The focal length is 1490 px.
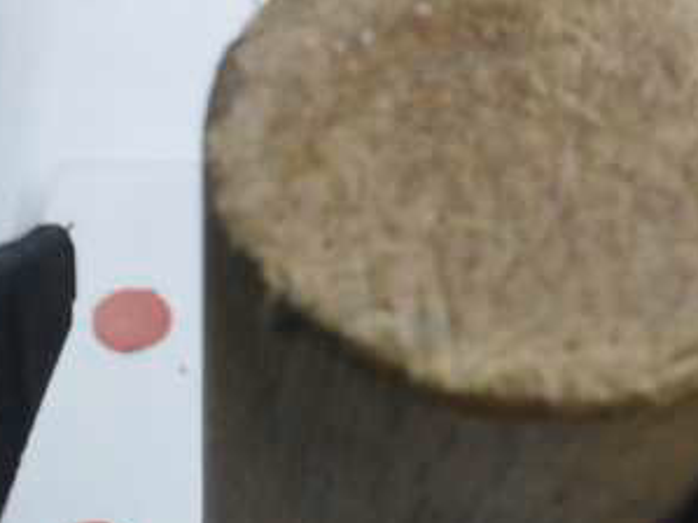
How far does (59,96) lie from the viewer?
1.444ft

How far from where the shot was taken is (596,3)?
93 millimetres

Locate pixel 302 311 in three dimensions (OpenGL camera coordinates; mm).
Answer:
(-2, -3, -78)

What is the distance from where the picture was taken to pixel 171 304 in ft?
1.19

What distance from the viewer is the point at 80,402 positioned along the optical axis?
349mm

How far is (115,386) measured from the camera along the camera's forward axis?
351 millimetres

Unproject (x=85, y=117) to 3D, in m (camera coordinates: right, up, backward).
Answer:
(-0.077, 0.042, -0.434)

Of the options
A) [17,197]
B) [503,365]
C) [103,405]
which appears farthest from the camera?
[17,197]

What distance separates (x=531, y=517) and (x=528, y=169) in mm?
20

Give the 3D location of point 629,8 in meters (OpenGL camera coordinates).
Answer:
(0.017, 0.016, -0.093)

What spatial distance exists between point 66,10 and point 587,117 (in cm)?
39.6

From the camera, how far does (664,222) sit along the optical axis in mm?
82

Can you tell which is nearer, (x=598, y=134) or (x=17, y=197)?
(x=598, y=134)

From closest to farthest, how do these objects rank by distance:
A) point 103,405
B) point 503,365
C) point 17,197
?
point 503,365 < point 103,405 < point 17,197

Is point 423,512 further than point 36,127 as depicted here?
No

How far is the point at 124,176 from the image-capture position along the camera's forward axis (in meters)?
0.39

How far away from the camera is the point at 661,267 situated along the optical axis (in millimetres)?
80

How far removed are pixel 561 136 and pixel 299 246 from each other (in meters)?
0.02

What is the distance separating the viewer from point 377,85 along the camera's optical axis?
0.09 m

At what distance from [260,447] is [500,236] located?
0.071 feet

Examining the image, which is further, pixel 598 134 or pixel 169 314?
pixel 169 314
